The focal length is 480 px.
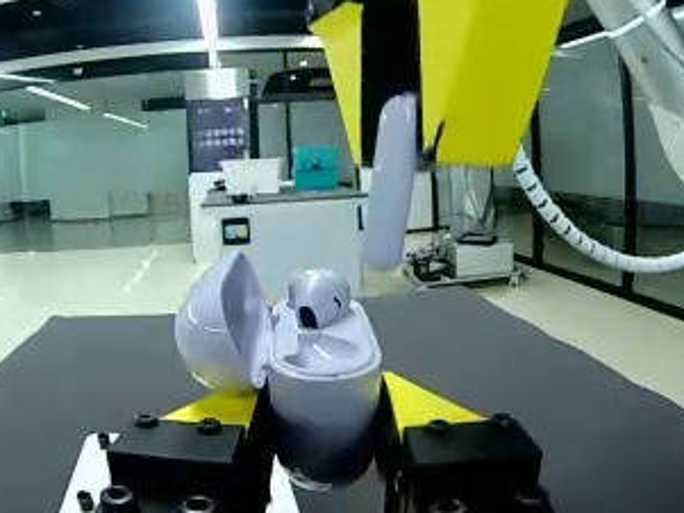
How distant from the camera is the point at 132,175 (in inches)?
178.54

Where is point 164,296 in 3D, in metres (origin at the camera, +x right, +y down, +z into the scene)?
(-1.178, 0.285, 3.049)

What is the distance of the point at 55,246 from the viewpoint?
14.546ft

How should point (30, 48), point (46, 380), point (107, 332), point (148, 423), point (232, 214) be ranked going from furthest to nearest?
point (30, 48) → point (232, 214) → point (107, 332) → point (46, 380) → point (148, 423)

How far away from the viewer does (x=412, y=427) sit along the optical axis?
8.8 cm

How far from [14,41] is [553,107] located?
5108 mm

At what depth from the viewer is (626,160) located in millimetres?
2623

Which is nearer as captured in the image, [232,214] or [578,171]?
[232,214]

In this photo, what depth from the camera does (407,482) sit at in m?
0.078

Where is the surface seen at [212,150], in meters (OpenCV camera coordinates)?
(-1.200, -0.959, 4.236)

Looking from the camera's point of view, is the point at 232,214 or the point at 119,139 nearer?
the point at 232,214

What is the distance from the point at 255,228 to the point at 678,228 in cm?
248.2

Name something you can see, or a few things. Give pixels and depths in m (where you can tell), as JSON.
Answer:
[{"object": "white earbud", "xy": [391, 182]}, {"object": "raised lid", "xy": [212, 325], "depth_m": 0.095}]

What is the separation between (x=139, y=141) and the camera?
451.9cm

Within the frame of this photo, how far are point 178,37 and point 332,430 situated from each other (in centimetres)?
501.0

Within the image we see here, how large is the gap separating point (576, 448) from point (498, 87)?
336mm

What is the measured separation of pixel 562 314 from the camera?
102.18 inches

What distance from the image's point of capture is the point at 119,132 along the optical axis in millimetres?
4468
